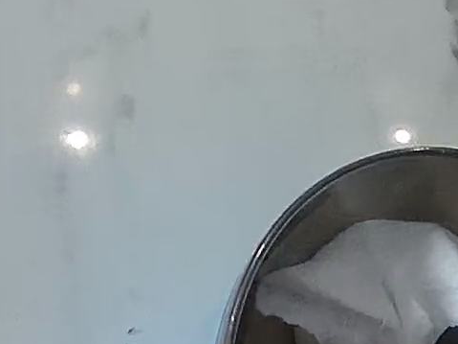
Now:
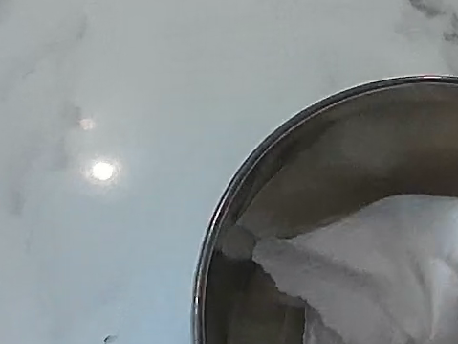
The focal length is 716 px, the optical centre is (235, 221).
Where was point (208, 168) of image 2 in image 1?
[248, 184]
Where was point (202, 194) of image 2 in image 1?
[238, 209]
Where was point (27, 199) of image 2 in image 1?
[69, 180]
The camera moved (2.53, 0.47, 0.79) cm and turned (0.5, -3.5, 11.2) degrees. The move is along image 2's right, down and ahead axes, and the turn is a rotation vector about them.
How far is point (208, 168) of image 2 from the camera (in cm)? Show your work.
Match in image 1: (248, 184)
Lens distortion: small
With the camera's turn undone = (248, 184) rotated by (-0.5, 3.5, -11.2) degrees = (285, 184)
Shift in x = 285 - 208 = 77 px
Pixels from centre = 285 - 235 = 50 px
Depth = (focal length · move right - pixels from centre · move ahead) / shift = (716 · 2.53 - 50 · 0.79) / 77 = (1811.48 - 39.5) / 77 = 1771.98 / 77 = 23.0 cm
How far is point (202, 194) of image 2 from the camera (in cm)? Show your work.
Match in image 1: (238, 209)
Lens distortion: small
With the camera's turn undone = (238, 209) rotated by (-0.5, 3.5, -11.2) degrees = (280, 211)
Shift in x = 280 - 202 = 78 px
Pixels from centre = 280 - 235 = 45 px
Depth = (focal length · move right - pixels from centre · move ahead) / shift = (716 · 2.53 - 45 · 0.79) / 78 = (1811.48 - 35.55) / 78 = 1775.93 / 78 = 22.8 cm
